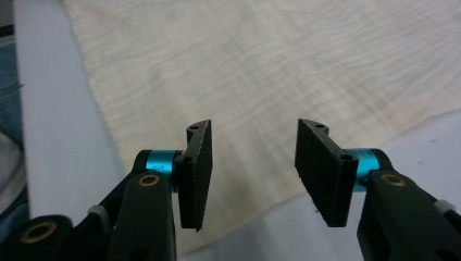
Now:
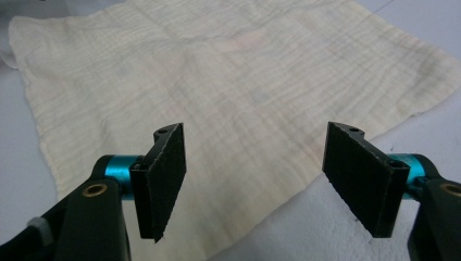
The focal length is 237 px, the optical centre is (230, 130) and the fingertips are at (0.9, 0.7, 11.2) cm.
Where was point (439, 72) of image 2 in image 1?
out of view
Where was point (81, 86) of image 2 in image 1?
[129, 27]
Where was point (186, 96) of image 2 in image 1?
[243, 52]
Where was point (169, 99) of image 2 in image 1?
[223, 53]
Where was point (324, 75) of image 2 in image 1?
[391, 48]
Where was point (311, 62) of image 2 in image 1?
[376, 34]
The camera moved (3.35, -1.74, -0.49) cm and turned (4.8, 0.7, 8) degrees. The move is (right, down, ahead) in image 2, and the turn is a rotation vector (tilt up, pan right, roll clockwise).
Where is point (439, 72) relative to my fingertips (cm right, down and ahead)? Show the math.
Same point in image 1: out of view, so can't triangulate
Estimated depth ≈ 17.2 cm
Right of the camera ≈ 15.4 cm
Down from the camera ≈ -4.2 cm
From the fingertips = (right, down, depth) - fingertips = (15.4, -4.2, 17.2) - (0.9, 0.7, 11.2) = (14.5, -4.9, 6.0) cm
Between the fingers? no
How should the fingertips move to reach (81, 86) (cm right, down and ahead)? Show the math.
Same point in image 1: (129, 27)
Lens distortion: small
With the camera's turn undone = (129, 27) rotated by (-4.8, -0.7, -8) degrees = (117, 64)
Parallax in x = 117 - 81 = 36 px
Pixels from centre = 117 - 230 = -113 px
Depth = (focal length * move right - pixels from centre * move ahead) / parallax = (237 * 3.35 - (-113) * (-0.49)) / 36 = (793.95 - 55.37) / 36 = 738.58 / 36 = 20.5 cm
Right of the camera = (x - centre x) * depth / focal length = (81 - 230) * 20.5 / 237 = -12.9 cm
Down from the camera = (y - centre y) * depth / focal length = (86 - 130) * 20.5 / 237 = -3.8 cm
From the fingertips = (right, down, depth) - fingertips = (-12.9, -3.8, 20.5) - (0.9, 0.7, 11.2) = (-13.8, -4.5, 9.3) cm
Between the fingers? no
